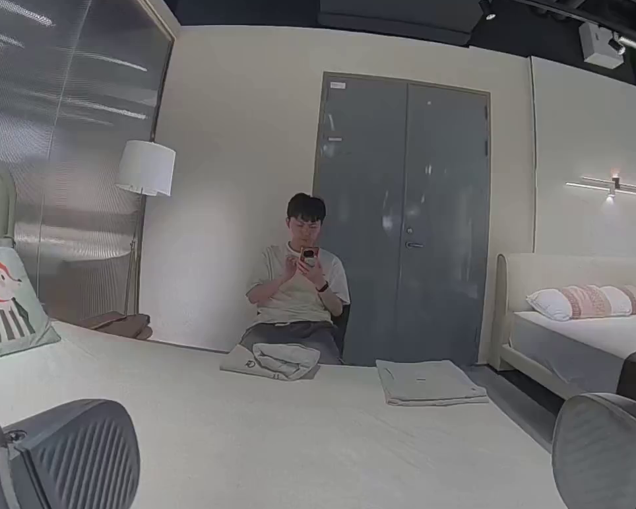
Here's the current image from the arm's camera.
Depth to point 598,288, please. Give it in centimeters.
~244.3 centimeters
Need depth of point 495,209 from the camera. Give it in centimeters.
~282.9 centimeters
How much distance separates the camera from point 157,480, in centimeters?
~54.0 centimeters
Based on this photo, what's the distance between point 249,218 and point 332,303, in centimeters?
~128.6 centimeters
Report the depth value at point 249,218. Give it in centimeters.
~286.6 centimeters
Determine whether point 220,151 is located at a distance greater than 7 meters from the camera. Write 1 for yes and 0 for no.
0
